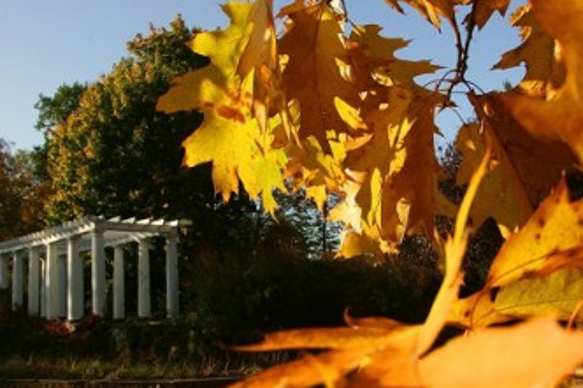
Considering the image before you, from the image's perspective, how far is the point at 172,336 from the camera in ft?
48.0

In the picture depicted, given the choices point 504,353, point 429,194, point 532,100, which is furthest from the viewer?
point 429,194

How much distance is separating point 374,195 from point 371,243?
0.33 m

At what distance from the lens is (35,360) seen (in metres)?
14.3

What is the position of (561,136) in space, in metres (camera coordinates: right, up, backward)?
(0.16, 0.03, -0.45)

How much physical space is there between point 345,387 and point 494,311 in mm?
292

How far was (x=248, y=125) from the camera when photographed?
1.69 m

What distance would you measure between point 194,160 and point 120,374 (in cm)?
1160

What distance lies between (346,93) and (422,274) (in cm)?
1530

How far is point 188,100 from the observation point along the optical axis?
1.65 m

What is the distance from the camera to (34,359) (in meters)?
14.4

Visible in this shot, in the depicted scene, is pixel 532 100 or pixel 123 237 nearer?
pixel 532 100

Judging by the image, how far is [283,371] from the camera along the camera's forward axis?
14.9 inches

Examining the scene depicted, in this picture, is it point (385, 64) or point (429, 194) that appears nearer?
point (429, 194)

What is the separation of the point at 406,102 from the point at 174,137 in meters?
24.1

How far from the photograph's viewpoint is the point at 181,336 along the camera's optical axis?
14636 mm

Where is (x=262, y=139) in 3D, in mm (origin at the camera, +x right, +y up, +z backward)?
(-58, 111, -1623)

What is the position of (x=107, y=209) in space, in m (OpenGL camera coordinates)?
(-5.79, -0.52, -25.18)

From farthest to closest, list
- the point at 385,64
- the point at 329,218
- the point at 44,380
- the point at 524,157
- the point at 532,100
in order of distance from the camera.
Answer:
1. the point at 44,380
2. the point at 329,218
3. the point at 385,64
4. the point at 524,157
5. the point at 532,100

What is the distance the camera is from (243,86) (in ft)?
5.24

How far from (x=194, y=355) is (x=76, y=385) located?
8.15 feet

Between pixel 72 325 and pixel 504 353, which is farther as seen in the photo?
pixel 72 325

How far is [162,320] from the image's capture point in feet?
55.5
